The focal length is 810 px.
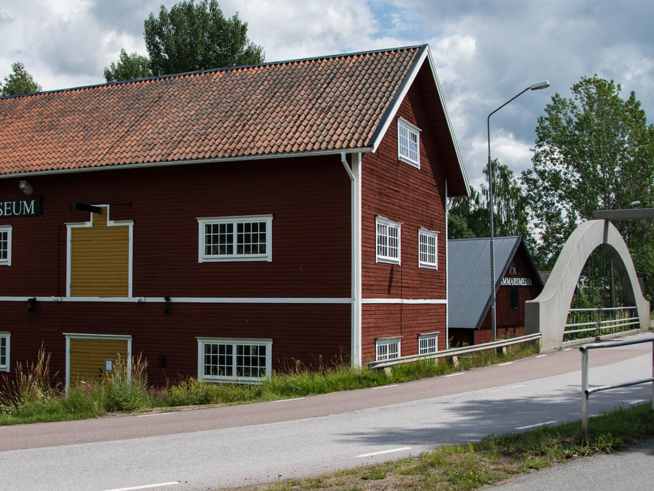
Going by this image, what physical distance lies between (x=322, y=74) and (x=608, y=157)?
35352mm

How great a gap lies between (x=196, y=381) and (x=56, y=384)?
272 inches

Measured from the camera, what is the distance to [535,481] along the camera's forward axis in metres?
7.46

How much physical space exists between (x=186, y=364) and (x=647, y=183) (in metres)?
40.1

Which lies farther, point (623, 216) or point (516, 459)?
point (623, 216)

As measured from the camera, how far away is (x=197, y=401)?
1513 cm

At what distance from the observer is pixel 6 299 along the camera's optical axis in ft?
73.2

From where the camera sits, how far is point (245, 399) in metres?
15.3

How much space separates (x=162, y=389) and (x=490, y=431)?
10.3 m

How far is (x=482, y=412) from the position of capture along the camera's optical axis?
40.5 ft

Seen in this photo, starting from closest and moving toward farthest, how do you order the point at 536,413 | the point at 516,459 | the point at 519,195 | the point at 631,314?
the point at 516,459, the point at 536,413, the point at 631,314, the point at 519,195

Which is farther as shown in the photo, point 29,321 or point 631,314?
point 631,314

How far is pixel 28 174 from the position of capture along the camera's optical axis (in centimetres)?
2168

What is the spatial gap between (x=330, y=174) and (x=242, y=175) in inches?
90.6

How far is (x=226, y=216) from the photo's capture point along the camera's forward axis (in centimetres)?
1993

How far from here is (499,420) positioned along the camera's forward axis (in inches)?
448

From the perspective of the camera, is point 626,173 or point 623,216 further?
point 626,173

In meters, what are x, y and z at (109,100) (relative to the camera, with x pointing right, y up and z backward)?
(-6.80, 4.53, -24.85)

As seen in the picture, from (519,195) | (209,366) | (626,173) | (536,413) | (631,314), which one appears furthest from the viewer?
(519,195)

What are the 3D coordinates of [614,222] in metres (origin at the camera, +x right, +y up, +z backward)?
(18.75, 1.53, -53.87)

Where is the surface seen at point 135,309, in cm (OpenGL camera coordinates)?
(-497, -167, -2072)

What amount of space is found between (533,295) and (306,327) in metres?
22.8

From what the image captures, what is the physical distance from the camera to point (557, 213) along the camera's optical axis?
181ft
